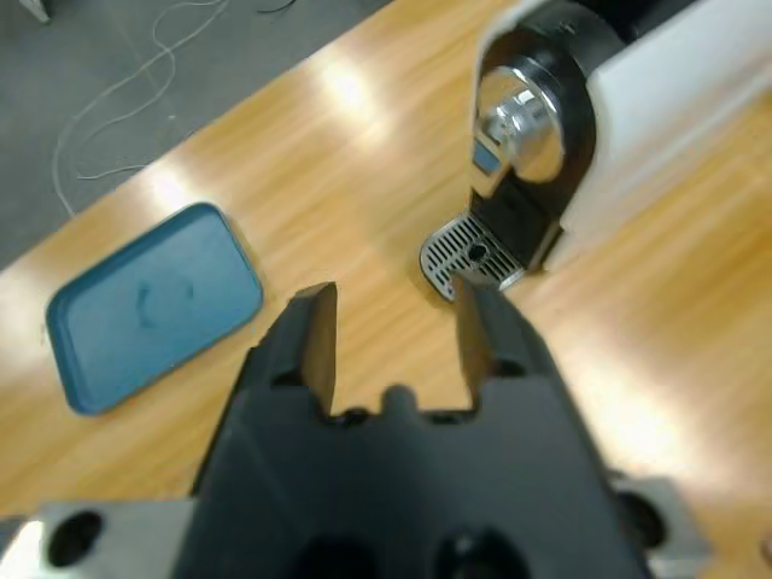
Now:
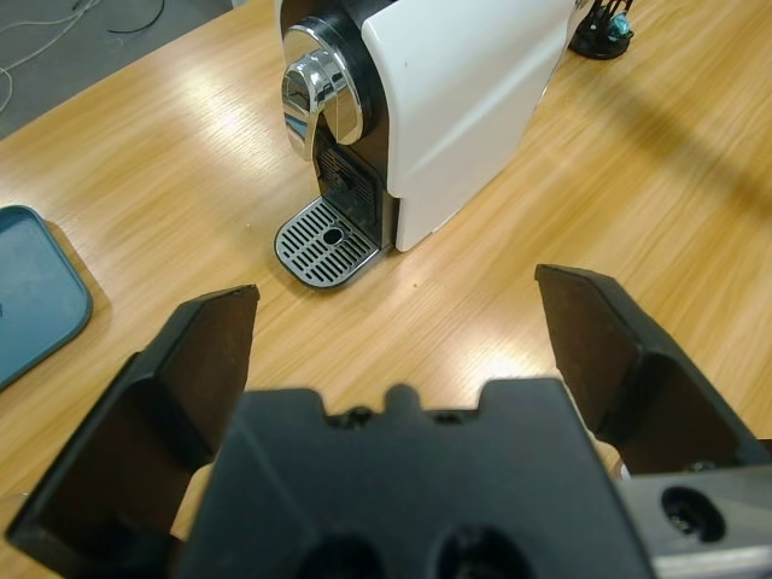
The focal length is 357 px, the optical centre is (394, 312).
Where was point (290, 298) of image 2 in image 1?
[427, 309]
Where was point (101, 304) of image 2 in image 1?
[269, 295]
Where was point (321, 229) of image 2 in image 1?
[466, 244]
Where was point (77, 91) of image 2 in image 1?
[230, 73]
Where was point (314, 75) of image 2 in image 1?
[516, 117]
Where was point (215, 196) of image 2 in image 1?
[366, 201]
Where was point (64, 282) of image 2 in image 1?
[240, 274]
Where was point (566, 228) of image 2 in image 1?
[752, 260]
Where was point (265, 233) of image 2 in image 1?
[410, 243]
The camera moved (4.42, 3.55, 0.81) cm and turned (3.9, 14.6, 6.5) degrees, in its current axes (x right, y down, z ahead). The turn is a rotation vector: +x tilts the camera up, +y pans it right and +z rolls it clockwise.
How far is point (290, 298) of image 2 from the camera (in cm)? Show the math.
Same point in image 1: (427, 309)
Lens distortion: small
Corrected for the turn = (427, 309) rotated by (-3.9, -14.6, -6.5) degrees = (336, 335)
Shift in x = 336 - 290 = 46 px
Pixels from centre = 336 - 394 = -58 px
Depth = (focal length * move right - pixels from centre * move ahead) / shift = (357 * 4.42 - (-58) * 0.81) / 46 = (1577.94 - (-46.98)) / 46 = 1624.92 / 46 = 35.3 cm
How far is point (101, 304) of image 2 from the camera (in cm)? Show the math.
Same point in image 1: (269, 295)
Lens distortion: small
Corrected for the turn = (269, 295) rotated by (-3.9, -14.6, -6.5) degrees = (154, 341)
Shift in x = 154 - 101 = 53 px
Pixels from centre = 154 - 394 = -240 px
Depth = (focal length * move right - pixels from centre * move ahead) / shift = (357 * 4.42 - (-240) * 0.81) / 53 = (1577.94 - (-194.4)) / 53 = 1772.34 / 53 = 33.4 cm
